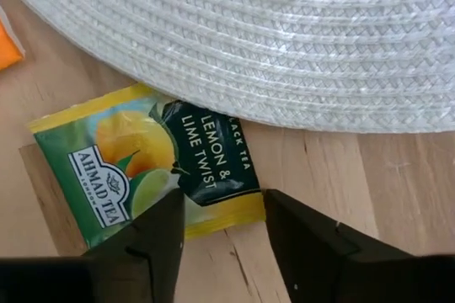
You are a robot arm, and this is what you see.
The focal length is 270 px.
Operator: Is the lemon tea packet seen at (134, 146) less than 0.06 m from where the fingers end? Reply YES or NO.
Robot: YES
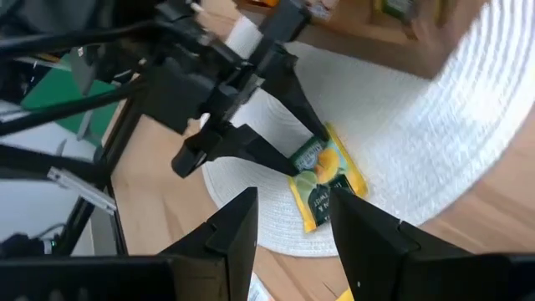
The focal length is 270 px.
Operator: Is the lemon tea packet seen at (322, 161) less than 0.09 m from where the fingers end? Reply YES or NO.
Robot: NO
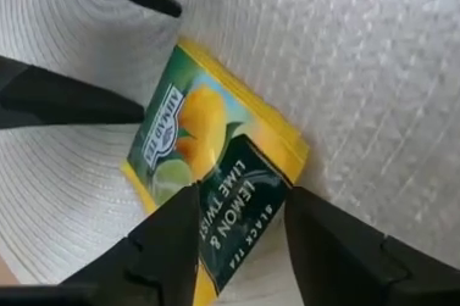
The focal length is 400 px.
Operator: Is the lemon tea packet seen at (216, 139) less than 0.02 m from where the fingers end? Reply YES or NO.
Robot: NO
